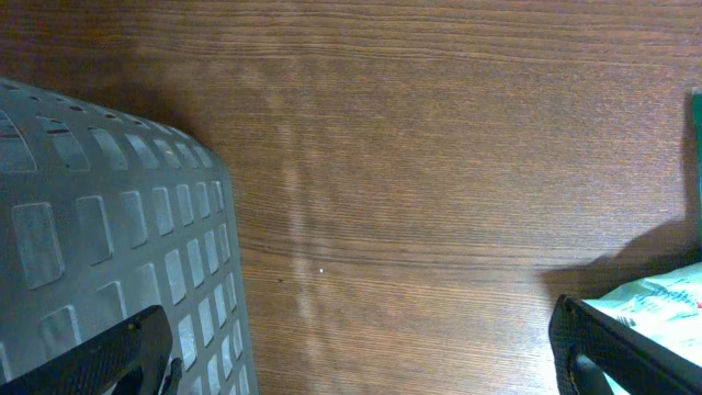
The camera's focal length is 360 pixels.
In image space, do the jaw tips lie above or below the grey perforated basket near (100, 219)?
Below
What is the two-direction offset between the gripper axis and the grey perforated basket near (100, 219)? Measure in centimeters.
9.8 cm to the left, then 0.3 cm up
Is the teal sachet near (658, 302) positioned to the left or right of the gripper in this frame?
Right
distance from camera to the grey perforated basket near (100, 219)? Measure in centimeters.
13.9 cm
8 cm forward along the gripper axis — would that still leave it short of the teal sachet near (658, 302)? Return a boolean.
True
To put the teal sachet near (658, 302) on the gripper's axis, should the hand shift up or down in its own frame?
Down
